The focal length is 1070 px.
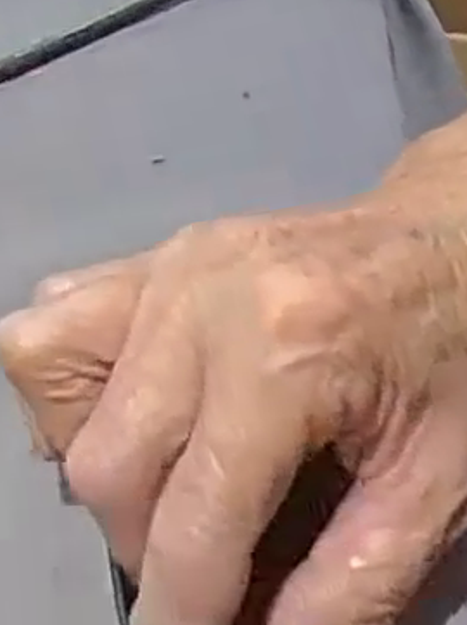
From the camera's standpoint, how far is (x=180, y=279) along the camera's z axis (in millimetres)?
219

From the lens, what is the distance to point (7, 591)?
0.249 m

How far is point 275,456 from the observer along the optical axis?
203mm

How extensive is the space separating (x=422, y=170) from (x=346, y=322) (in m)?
0.073

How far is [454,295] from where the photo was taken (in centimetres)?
22.3

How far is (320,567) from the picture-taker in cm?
22.3

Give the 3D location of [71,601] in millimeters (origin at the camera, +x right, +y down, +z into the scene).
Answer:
(-37, 64, 248)

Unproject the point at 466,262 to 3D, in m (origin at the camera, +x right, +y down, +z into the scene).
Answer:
(0.048, -0.011, 0.229)

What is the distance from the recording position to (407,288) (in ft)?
0.711

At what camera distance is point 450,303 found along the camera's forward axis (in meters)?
0.222

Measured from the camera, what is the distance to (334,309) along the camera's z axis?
0.202m

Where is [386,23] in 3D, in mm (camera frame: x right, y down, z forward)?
(54, -102, 373)

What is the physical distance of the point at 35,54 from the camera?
1.158ft

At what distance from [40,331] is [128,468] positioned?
3.3 centimetres
